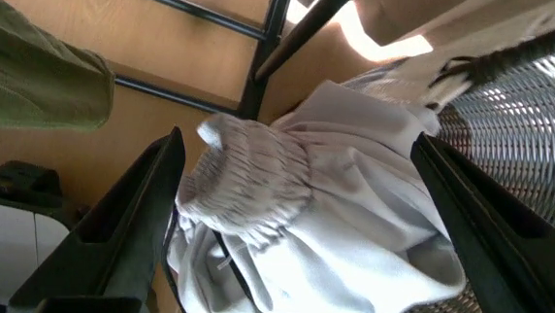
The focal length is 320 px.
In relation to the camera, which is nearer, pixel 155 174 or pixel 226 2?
pixel 155 174

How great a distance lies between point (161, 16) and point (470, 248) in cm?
56.1

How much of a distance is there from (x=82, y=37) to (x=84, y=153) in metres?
0.182

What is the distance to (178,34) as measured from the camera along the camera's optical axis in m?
0.541

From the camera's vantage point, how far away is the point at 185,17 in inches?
21.34

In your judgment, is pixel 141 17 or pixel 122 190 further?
pixel 141 17

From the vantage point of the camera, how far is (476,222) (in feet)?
0.348

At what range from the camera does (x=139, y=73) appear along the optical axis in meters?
0.532

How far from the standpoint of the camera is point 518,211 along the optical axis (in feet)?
0.333

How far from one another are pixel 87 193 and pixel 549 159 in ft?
2.305

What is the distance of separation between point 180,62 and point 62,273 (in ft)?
1.695

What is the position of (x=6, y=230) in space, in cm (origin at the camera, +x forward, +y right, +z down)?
(32.9, -28.6, 7.8)

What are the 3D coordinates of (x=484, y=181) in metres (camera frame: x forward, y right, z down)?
(0.115, 0.077, 0.009)

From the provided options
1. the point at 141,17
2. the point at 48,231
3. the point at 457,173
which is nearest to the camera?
the point at 457,173

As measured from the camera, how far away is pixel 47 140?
501 millimetres

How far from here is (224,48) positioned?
57.1 centimetres

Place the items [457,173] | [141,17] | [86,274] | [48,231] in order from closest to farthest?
[86,274] < [457,173] < [48,231] < [141,17]

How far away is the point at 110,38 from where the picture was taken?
0.498 metres

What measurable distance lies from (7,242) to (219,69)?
1.291ft

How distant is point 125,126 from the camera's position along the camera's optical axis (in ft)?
1.747

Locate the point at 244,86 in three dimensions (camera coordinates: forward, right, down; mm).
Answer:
(590, -60, -130)

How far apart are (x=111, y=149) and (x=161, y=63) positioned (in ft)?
0.550
